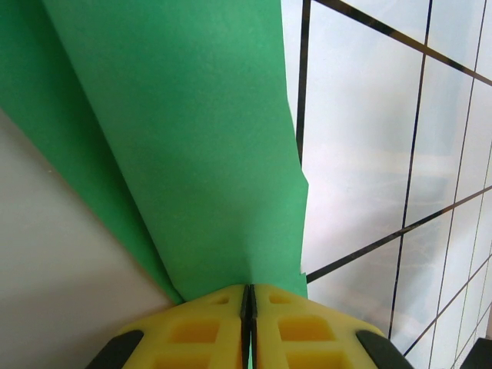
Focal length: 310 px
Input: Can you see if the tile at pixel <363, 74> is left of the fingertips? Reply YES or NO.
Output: NO
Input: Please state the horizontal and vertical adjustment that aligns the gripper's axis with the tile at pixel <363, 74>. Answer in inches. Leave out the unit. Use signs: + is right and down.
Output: (1.8, -2.3)
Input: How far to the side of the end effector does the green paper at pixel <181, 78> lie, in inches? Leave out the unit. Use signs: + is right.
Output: -0.6
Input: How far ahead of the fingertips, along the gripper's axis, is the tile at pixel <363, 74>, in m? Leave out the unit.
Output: 0.061
